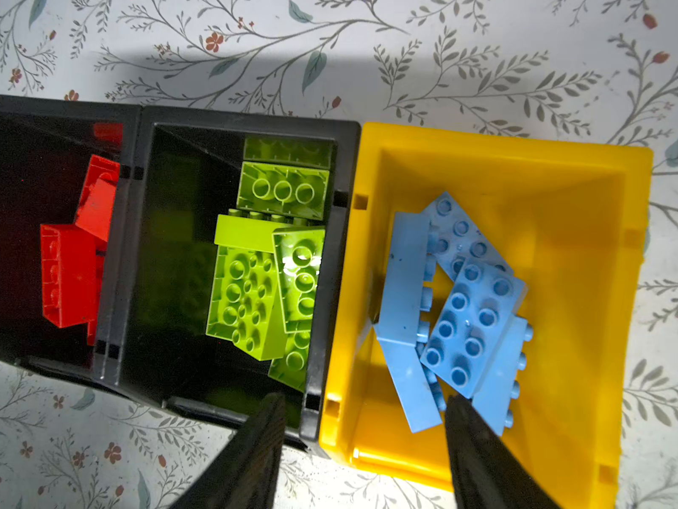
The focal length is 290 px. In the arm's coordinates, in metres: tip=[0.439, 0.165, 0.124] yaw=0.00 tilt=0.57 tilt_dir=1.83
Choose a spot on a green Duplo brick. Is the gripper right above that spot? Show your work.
Green Duplo brick: pixel (266, 149)
Where the gripper would land: (390, 352)
Offset right in the image ≈ -0.071 m
Offset up in the image ≈ 0.111 m
Image right, in the arm's axes = (cos(yaw), sin(yaw)) = (cos(0.00), sin(0.00)) = (1.000, 0.000)
Image up, in the arm's axes = (-sin(yaw), cos(yaw)) = (0.000, 1.000)
Move = offset right × image right + offset up × image up = -0.071 × (1.000, 0.000) + 0.111 × (0.000, 1.000) = (-0.071, 0.111) m
Target = tip + move = (0.439, 0.165) + (-0.071, 0.111) = (0.368, 0.276) m
Length of the move = √((-0.071)² + 0.111²) = 0.132 m
Lined up (within 0.02 m)? 0.132 ≥ 0.02, so no
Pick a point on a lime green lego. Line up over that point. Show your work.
Lime green lego: pixel (297, 242)
Where the gripper would land: (390, 352)
Offset right in the image ≈ -0.058 m
Offset up in the image ≈ 0.061 m
Image right, in the arm's axes = (cos(yaw), sin(yaw)) = (cos(0.00), sin(0.00)) = (1.000, 0.000)
Image up, in the arm's axes = (-sin(yaw), cos(yaw)) = (0.000, 1.000)
Move = offset right × image right + offset up × image up = -0.058 × (1.000, 0.000) + 0.061 × (0.000, 1.000) = (-0.058, 0.061) m
Target = tip + move = (0.439, 0.165) + (-0.058, 0.061) = (0.381, 0.226) m
Length of the move = √((-0.058)² + 0.061²) = 0.084 m
Already lined up (within 0.02 m)? 0.084 ≥ 0.02, so no
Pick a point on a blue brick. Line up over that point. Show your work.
Blue brick: pixel (461, 244)
Where the gripper would land: (390, 352)
Offset right in the image ≈ 0.043 m
Offset up in the image ≈ 0.061 m
Image right, in the arm's axes = (cos(yaw), sin(yaw)) = (cos(0.00), sin(0.00)) = (1.000, 0.000)
Image up, in the arm's axes = (-sin(yaw), cos(yaw)) = (0.000, 1.000)
Move = offset right × image right + offset up × image up = 0.043 × (1.000, 0.000) + 0.061 × (0.000, 1.000) = (0.043, 0.061) m
Target = tip + move = (0.439, 0.165) + (0.043, 0.061) = (0.482, 0.226) m
Length of the move = √(0.043² + 0.061²) = 0.075 m
Already lined up (within 0.02 m)? 0.075 ≥ 0.02, so no
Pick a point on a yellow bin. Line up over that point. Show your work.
Yellow bin: pixel (557, 225)
Where the gripper would land: (390, 352)
Offset right in the image ≈ 0.095 m
Offset up in the image ≈ 0.070 m
Image right, in the arm's axes = (cos(yaw), sin(yaw)) = (cos(0.00), sin(0.00)) = (1.000, 0.000)
Image up, in the arm's axes = (-sin(yaw), cos(yaw)) = (0.000, 1.000)
Move = offset right × image right + offset up × image up = 0.095 × (1.000, 0.000) + 0.070 × (0.000, 1.000) = (0.095, 0.070) m
Target = tip + move = (0.439, 0.165) + (0.095, 0.070) = (0.534, 0.235) m
Length of the move = √(0.095² + 0.070²) = 0.118 m
Already lined up (within 0.02 m)? 0.118 ≥ 0.02, so no
